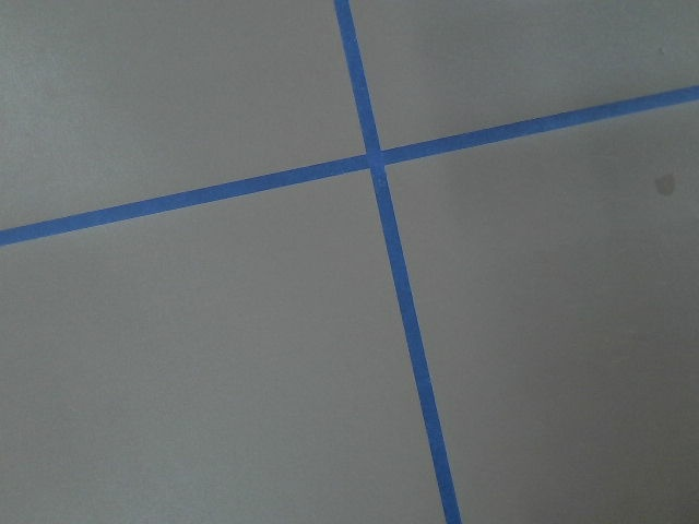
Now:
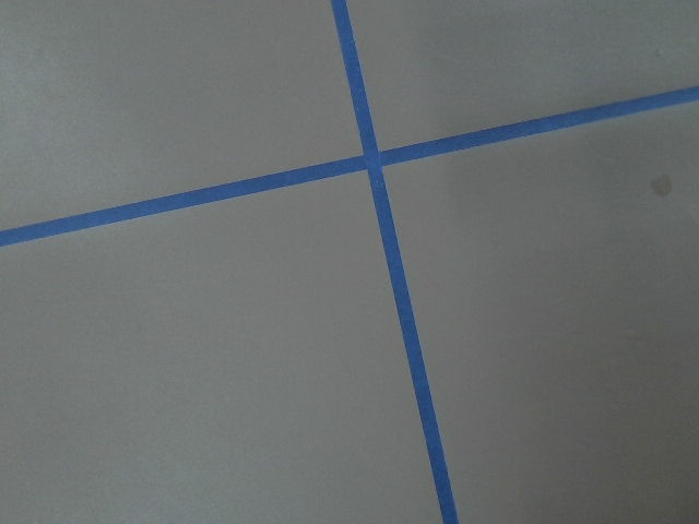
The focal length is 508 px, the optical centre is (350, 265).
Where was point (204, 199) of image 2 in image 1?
[206, 198]
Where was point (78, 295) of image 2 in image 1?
[79, 294]
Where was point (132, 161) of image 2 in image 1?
[134, 160]
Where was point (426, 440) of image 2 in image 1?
[429, 440]
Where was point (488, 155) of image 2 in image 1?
[491, 154]
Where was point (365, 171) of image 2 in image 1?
[367, 170]
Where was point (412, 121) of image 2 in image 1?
[414, 120]
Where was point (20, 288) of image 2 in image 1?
[21, 288]
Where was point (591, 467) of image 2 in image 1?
[594, 467]
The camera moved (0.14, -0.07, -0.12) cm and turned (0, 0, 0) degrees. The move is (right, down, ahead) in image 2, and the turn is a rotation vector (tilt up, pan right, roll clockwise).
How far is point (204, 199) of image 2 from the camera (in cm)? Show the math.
In image 1: (206, 198)
Lens distortion: small
Corrected for the turn = (206, 198) rotated by (0, 0, 0) degrees = (206, 198)
Parallax in x = 206 - 204 = 2 px, too small to triangulate
Depth: about 33.7 cm
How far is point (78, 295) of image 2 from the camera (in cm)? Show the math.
In image 1: (79, 294)
Lens distortion: small
Corrected for the turn = (79, 294) rotated by (0, 0, 0) degrees = (79, 294)
Parallax in x = 79 - 78 = 1 px, too small to triangulate
Depth: about 33.6 cm
